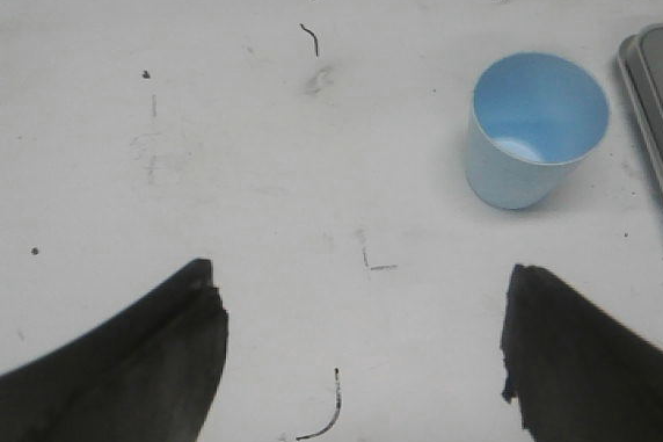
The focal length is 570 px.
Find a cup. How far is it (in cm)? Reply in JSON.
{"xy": [539, 108], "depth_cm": 36.8}
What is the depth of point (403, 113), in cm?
40.9
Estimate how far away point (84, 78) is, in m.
0.42
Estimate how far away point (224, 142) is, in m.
0.40
